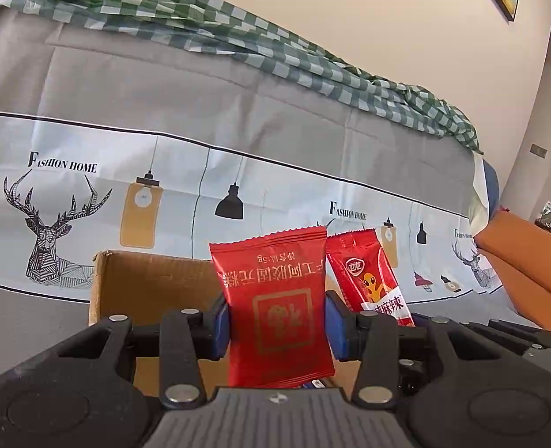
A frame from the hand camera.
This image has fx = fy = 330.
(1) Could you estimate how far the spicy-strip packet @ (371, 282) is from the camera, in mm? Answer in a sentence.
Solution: The spicy-strip packet @ (371, 282) lies at roughly 218mm from the camera.
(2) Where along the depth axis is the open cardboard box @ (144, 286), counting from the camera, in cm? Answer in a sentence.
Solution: The distance from the camera to the open cardboard box @ (144, 286) is 31.9cm.
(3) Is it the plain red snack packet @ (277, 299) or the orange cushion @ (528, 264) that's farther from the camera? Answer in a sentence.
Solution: Between the orange cushion @ (528, 264) and the plain red snack packet @ (277, 299), the one that lies farther from the camera is the orange cushion.
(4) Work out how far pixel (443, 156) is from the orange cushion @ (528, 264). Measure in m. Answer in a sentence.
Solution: Pixel (443, 156) and the orange cushion @ (528, 264) are 0.512m apart.
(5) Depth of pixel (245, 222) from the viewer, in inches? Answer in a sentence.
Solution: The depth of pixel (245, 222) is 24.0in.
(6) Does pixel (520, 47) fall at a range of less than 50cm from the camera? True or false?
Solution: false
